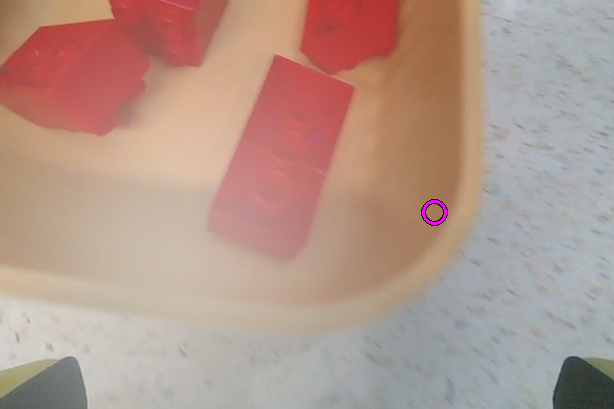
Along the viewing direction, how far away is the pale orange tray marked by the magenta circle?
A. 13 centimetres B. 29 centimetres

A

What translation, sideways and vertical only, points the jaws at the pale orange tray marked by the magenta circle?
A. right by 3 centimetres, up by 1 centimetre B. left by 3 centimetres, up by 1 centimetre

A

